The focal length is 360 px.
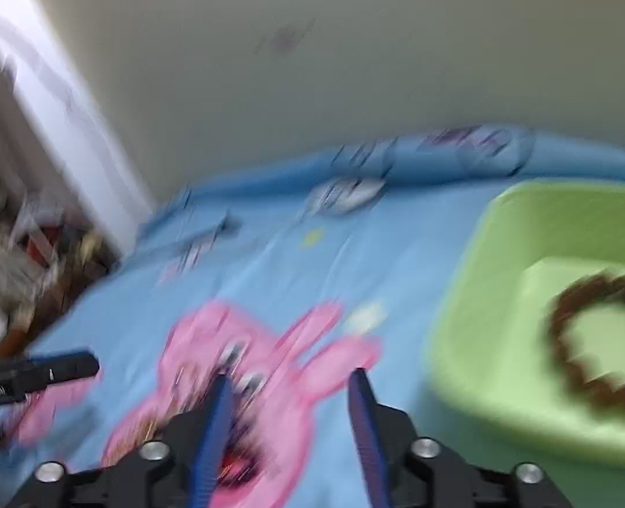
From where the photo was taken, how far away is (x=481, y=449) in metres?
0.135

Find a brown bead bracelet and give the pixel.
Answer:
(618, 343)

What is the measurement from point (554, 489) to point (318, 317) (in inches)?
8.52

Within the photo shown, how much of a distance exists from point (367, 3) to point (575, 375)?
1.178 ft

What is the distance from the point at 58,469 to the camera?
54 millimetres

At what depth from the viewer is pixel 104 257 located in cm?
76.3

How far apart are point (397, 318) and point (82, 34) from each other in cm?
80.4

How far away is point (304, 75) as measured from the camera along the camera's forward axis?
1.304ft

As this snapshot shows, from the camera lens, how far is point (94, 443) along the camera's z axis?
9.29 inches

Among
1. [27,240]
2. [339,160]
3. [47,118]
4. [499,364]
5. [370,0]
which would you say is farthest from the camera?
[27,240]

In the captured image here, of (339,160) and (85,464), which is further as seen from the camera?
(339,160)

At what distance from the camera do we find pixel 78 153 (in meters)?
0.675

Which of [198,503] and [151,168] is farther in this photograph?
[151,168]

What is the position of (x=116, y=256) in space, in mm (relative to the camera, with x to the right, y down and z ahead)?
(-471, -5, 770)

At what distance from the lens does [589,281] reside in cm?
15.9

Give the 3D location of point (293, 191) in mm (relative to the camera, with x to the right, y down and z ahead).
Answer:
(-26, -87, 492)

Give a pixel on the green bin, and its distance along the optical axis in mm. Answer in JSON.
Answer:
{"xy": [479, 305], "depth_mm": 163}

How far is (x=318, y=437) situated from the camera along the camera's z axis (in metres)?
0.178

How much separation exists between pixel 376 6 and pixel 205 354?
1.218 ft
